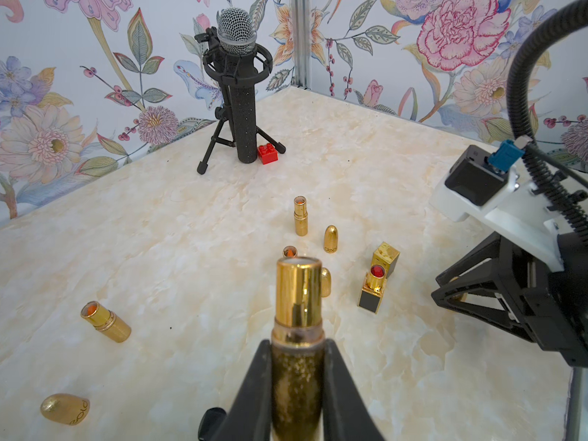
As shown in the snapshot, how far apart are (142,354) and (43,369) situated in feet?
0.34

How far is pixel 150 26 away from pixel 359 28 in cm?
48.0

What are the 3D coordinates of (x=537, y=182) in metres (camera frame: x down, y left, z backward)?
(-0.022, -0.152, -0.151)

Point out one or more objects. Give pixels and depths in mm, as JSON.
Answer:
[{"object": "gold lipstick tube", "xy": [298, 298], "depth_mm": 83}]

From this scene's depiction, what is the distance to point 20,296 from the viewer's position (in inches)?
12.97

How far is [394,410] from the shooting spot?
0.23 m

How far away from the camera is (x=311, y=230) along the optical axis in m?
0.37

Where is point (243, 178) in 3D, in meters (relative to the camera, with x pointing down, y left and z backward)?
(-0.074, 0.095, -0.465)

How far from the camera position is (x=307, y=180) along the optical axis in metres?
0.45

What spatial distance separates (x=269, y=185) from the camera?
45.0 cm

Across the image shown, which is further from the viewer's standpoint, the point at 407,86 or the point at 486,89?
the point at 407,86

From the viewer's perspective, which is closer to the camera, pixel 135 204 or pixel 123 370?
pixel 123 370

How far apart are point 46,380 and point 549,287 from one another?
44.8 cm

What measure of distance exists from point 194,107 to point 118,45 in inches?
6.95

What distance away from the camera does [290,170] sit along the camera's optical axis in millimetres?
475

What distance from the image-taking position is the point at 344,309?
0.29m

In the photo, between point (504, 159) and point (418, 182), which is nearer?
point (504, 159)

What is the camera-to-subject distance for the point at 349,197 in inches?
16.32
